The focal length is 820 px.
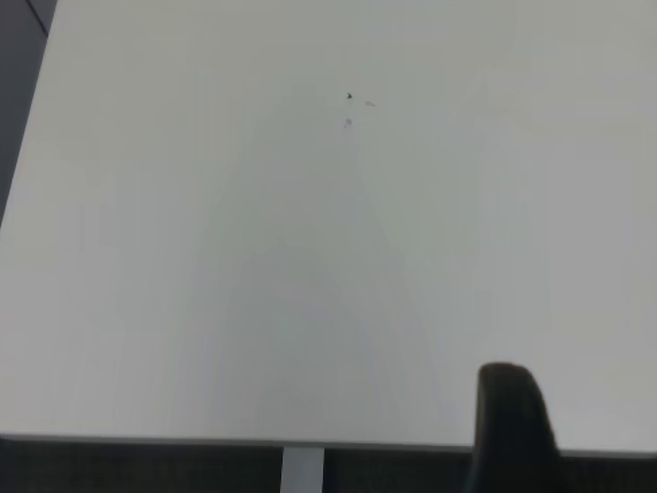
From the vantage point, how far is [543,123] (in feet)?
1.77

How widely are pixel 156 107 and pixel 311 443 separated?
0.25 m

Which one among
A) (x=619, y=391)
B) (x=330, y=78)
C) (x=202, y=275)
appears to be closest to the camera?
(x=619, y=391)

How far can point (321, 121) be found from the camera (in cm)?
55.2

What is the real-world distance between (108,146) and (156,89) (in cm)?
5.3

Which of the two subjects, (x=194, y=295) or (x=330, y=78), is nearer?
(x=194, y=295)

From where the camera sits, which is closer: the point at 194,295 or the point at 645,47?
the point at 194,295

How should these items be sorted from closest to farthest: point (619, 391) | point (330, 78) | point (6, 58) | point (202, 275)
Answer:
point (619, 391) < point (202, 275) < point (330, 78) < point (6, 58)

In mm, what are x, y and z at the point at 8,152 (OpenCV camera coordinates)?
(-330, -97, 878)

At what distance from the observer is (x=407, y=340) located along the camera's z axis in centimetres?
48.2

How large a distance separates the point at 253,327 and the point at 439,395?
0.12 metres

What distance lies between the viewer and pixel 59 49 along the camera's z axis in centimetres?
59.4

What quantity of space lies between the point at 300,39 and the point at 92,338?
248 millimetres

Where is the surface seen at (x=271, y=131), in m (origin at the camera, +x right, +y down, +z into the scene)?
(-0.038, -0.077, 0.551)

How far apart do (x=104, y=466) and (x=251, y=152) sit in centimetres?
85.5

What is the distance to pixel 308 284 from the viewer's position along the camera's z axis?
0.50 metres

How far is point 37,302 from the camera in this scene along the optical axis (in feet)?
1.68

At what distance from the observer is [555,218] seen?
508 millimetres

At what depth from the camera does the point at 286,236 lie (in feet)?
1.70

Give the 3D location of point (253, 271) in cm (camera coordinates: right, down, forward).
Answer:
(-4.6, 1.5, 50.9)

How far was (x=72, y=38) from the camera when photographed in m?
0.60

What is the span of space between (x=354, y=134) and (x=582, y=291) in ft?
0.58
